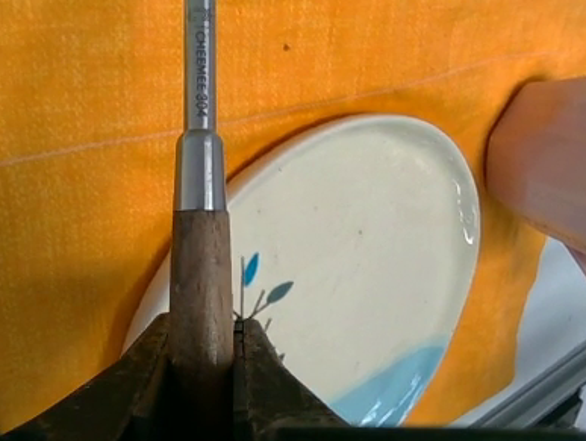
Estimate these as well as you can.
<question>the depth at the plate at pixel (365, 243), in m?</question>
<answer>0.259</answer>
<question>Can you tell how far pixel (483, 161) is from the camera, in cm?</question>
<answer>31.4</answer>
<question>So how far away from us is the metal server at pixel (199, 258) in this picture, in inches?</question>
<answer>4.1</answer>
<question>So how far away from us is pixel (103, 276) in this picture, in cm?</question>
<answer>17.8</answer>
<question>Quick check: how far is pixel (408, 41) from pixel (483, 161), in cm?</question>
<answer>10.6</answer>
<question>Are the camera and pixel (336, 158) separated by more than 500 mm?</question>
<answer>No.</answer>
